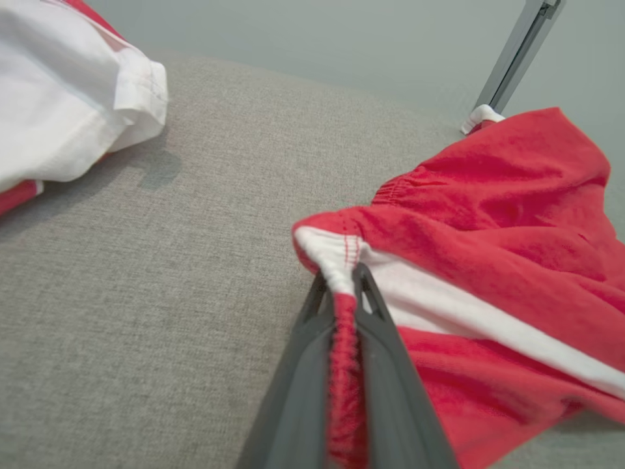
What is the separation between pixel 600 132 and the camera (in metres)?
0.603

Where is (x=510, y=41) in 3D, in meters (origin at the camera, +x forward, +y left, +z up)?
(0.517, -0.350, 0.344)

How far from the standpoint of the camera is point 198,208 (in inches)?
7.01

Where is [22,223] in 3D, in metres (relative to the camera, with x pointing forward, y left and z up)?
(0.158, 0.133, 0.005)

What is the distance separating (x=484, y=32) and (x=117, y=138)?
601 millimetres

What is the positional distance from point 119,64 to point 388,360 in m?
0.170

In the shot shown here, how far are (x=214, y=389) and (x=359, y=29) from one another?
58.8 cm

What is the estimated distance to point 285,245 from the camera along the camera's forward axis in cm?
16.8

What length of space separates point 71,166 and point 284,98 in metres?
0.184

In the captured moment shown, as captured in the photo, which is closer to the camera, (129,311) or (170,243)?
(129,311)

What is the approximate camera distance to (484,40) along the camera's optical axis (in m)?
0.519

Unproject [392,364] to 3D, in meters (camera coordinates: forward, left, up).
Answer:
(0.065, -0.016, -0.027)

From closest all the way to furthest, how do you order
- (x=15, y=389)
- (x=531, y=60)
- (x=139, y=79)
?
(x=15, y=389) → (x=139, y=79) → (x=531, y=60)

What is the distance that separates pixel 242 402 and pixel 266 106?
225 millimetres

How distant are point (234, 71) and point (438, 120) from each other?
20.7 cm

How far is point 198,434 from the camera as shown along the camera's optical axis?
11.5cm

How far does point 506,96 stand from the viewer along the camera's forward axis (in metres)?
0.585

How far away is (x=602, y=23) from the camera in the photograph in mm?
472

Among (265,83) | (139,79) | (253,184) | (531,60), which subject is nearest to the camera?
(139,79)

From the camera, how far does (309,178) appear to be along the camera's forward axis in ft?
0.681

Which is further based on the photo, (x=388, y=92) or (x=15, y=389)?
(x=388, y=92)

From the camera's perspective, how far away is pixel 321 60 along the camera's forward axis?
0.575 m

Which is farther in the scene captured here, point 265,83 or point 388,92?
point 388,92
